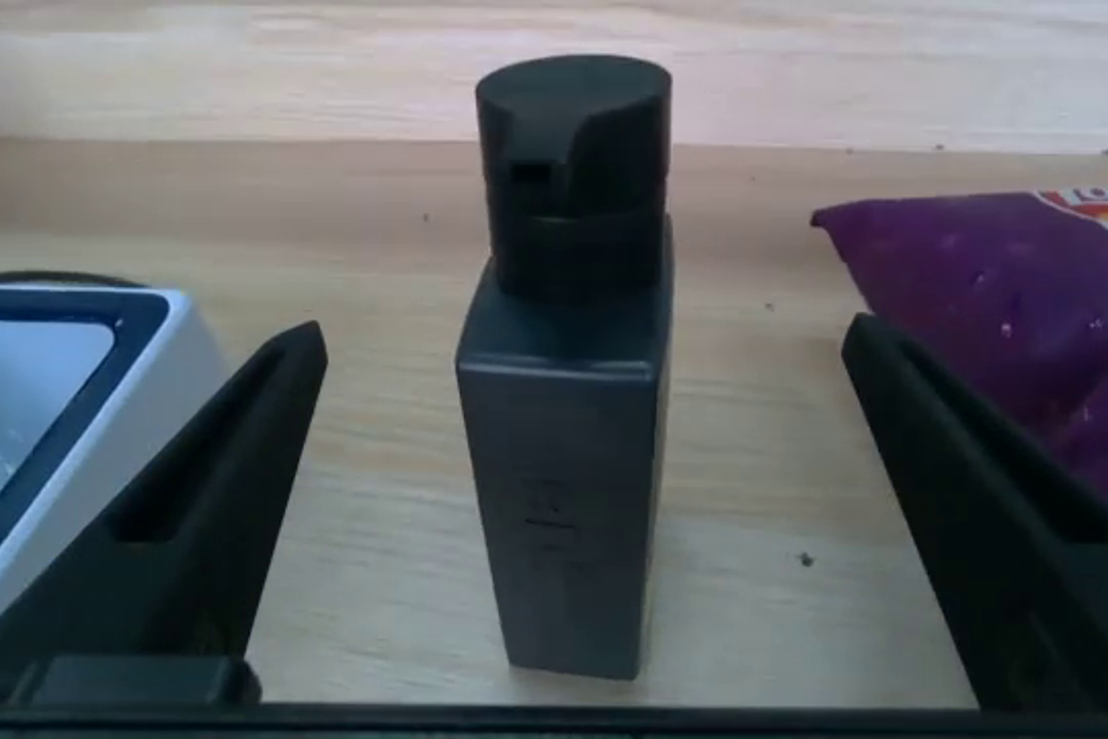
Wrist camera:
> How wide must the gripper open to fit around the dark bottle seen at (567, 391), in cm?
3.2
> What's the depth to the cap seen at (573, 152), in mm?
94
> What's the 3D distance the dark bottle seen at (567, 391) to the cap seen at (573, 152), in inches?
1.4
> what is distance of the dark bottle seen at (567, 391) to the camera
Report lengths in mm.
102
